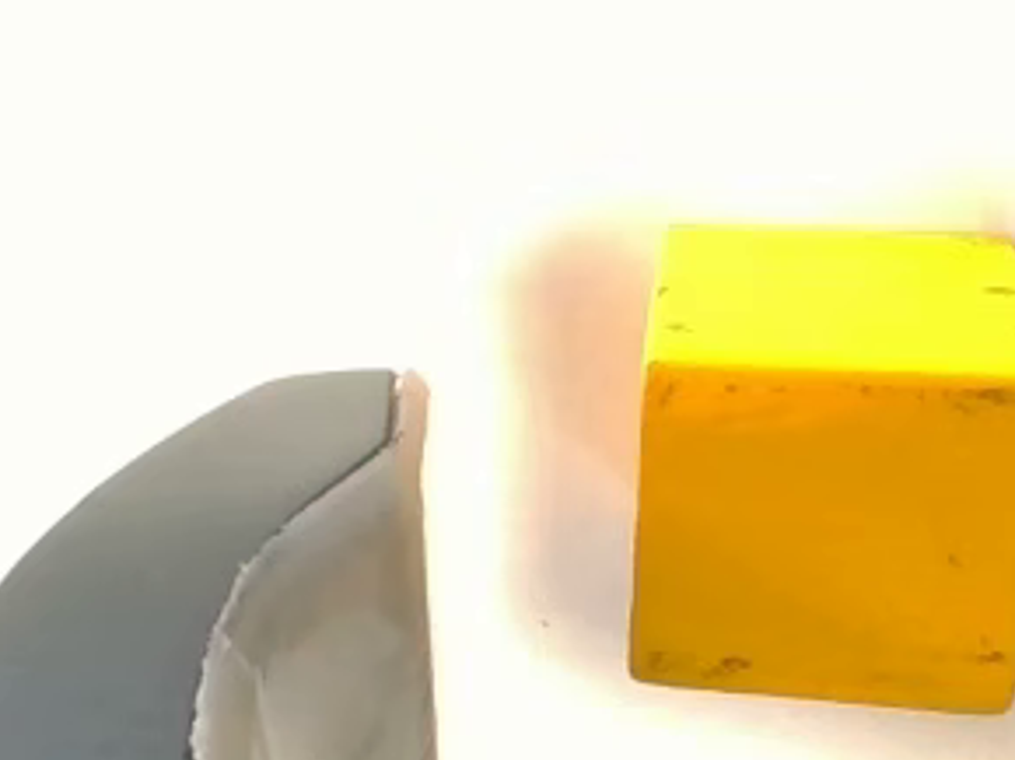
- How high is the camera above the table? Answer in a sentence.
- The lens's height over the table is 15.7 cm.
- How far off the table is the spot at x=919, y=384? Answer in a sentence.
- The spot at x=919, y=384 is 4.2 cm above the table.
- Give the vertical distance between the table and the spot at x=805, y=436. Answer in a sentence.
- Relative to the table, the height of the spot at x=805, y=436 is 4.3 cm.
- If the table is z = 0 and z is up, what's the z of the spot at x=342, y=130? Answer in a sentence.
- Measured up from the table, the spot at x=342, y=130 is at 0.0 cm.
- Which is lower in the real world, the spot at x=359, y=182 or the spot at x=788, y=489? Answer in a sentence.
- Of the spot at x=359, y=182 and the spot at x=788, y=489, the spot at x=359, y=182 is lower.
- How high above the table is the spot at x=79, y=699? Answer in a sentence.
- Measured up from the table, the spot at x=79, y=699 is at 9.9 cm.
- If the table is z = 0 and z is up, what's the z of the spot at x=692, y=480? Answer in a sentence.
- Measured up from the table, the spot at x=692, y=480 is at 4.3 cm.
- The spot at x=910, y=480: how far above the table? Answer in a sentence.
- Relative to the table, the height of the spot at x=910, y=480 is 4.3 cm.
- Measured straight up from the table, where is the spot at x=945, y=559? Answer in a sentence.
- The spot at x=945, y=559 is 4.2 cm above the table.
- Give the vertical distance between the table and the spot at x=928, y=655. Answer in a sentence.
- Measured up from the table, the spot at x=928, y=655 is at 4.2 cm.
